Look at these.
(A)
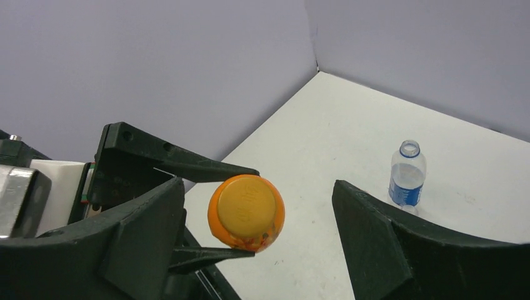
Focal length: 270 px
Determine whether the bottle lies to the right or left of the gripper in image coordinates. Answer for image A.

right

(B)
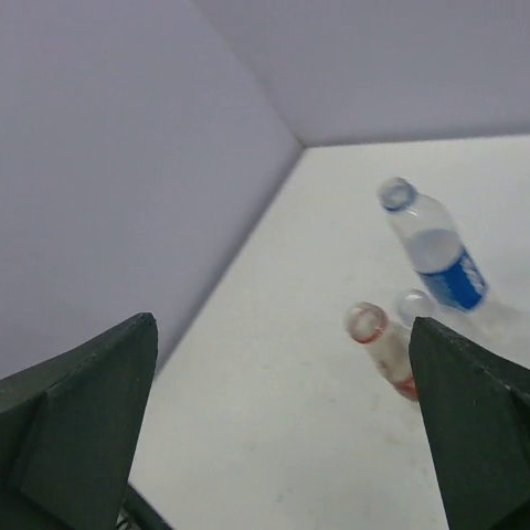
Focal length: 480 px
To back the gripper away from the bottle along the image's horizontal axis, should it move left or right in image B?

left

